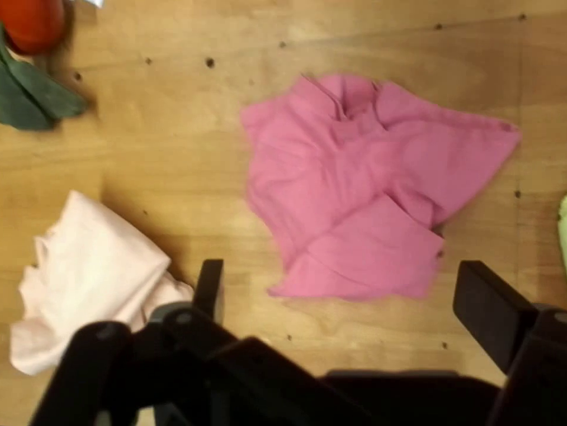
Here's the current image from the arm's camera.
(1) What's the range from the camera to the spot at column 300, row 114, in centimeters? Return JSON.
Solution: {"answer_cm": 41.1}
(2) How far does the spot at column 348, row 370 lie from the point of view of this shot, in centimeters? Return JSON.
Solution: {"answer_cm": 47.5}
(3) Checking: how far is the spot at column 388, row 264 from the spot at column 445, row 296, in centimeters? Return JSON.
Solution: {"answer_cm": 9.4}
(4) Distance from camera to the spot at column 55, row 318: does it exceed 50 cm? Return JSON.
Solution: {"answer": false}
